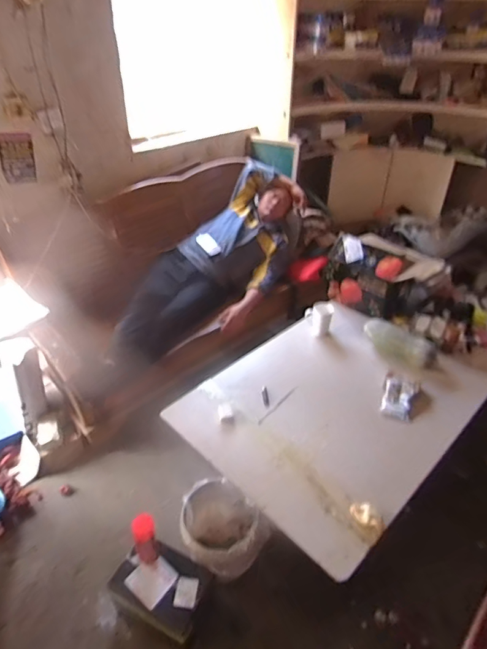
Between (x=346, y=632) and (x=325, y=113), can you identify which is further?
(x=325, y=113)

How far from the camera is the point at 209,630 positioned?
52.20 inches

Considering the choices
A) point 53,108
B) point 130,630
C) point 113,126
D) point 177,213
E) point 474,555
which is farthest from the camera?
point 177,213

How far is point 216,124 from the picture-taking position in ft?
8.240

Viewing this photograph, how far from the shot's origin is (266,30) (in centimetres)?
213.6

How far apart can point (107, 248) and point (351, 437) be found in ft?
4.646

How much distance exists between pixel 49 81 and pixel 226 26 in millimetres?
964

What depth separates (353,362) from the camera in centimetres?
176.4

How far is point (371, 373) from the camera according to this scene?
1.666m

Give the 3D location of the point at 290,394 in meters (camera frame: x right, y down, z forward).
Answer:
(0.167, 0.250, 1.535)

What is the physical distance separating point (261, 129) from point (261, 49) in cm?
41.0

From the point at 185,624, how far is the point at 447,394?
1176 millimetres

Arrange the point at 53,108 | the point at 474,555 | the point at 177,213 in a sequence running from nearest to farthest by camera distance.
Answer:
the point at 474,555
the point at 53,108
the point at 177,213

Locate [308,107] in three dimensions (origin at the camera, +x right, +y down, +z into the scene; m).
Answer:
(0.363, -1.216, 2.416)

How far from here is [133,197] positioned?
2161mm

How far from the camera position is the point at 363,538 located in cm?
118.6

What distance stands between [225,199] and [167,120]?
0.561m

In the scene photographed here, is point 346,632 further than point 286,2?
No

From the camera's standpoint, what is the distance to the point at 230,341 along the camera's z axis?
2120 mm

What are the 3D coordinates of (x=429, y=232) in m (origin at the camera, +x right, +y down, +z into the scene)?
(1.134, -0.559, 2.623)

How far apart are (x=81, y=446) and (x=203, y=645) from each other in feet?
2.907

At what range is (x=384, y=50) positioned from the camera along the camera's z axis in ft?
7.493

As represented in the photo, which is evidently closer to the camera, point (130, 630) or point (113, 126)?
point (130, 630)
